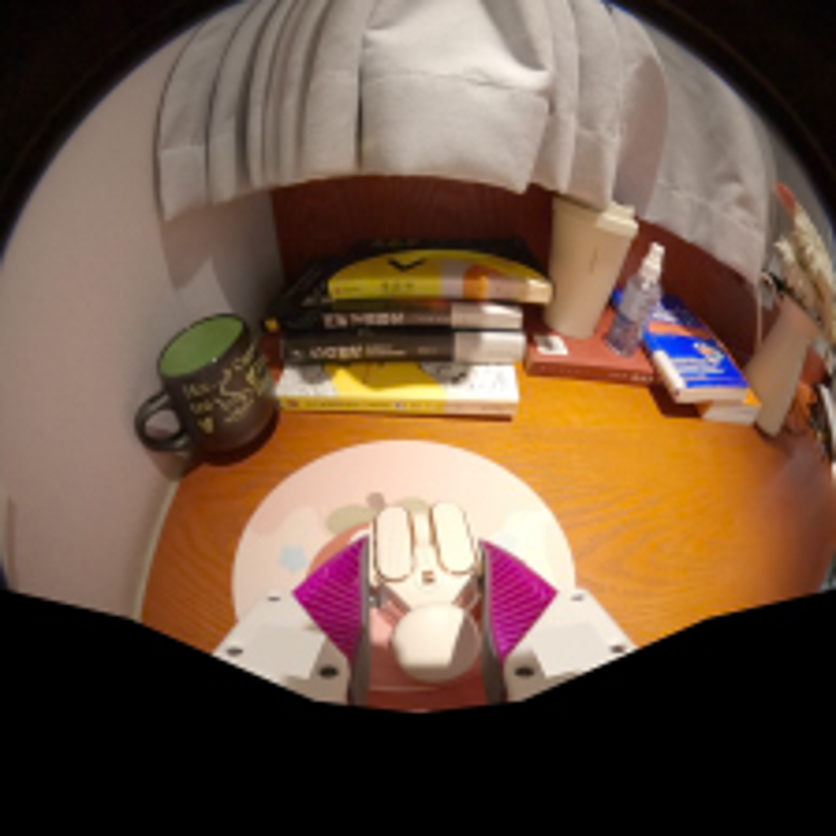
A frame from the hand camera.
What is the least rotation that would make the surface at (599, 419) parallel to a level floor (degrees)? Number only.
0
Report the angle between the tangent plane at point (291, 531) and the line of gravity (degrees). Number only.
89
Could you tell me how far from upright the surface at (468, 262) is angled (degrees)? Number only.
88
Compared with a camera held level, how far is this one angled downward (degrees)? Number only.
47
